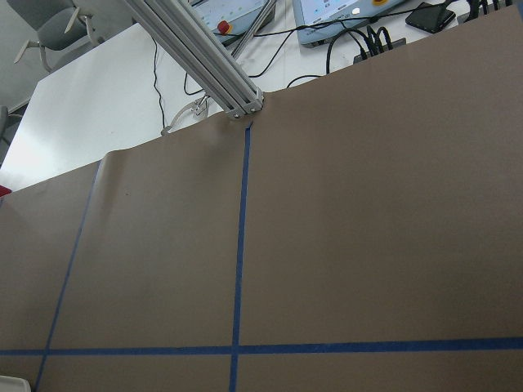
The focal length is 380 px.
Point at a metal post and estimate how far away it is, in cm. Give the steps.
Pixel: (204, 60)
Edge pixels: (181, 66), (213, 34)
Span in pixels = √((213 - 181)² + (66 - 34)²) = 45 px
Actual span ≈ 6.6 cm
Depth = focal length · actual span / span in pixels = 380 · 6.6 / 45 = 55.7 cm
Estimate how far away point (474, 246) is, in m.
0.382
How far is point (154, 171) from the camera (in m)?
0.718
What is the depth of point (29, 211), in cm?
91.7
